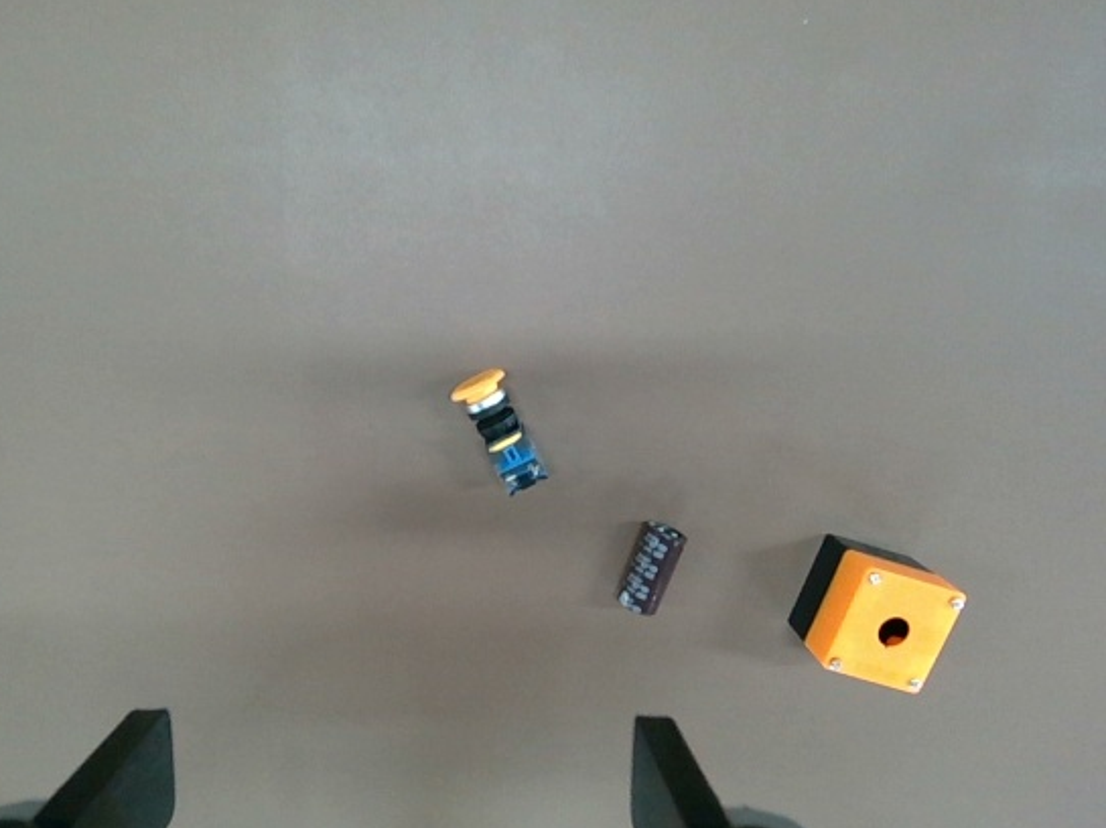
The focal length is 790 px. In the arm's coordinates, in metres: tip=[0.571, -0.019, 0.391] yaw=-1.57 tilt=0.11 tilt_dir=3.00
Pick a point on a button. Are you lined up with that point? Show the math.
Button: pixel (500, 431)
Where the gripper would land: (449, 406)
Gap right in the image ≈ 0.034 m
Gap up in the image ≈ -0.012 m
Image right, in the arm's axes = (cos(yaw), sin(yaw)) = (cos(-1.57), sin(-1.57)) = (0.001, -1.000)
Image up, in the arm's axes = (-sin(yaw), cos(yaw)) = (1.000, 0.001)
Move = gap right · image right + gap up · image up = 0.034 · (0.001, -1.000) + (-0.012) · (1.000, 0.001) = (-0.012, -0.034) m
Goal = tip + move = (0.571, -0.019) + (-0.012, -0.034) = (0.559, -0.053) m
Distance to move = √((-0.012)² + (-0.034)²) = 0.036 m
Lined up (within 0.02 m)? 0.036 ≥ 0.02, so no
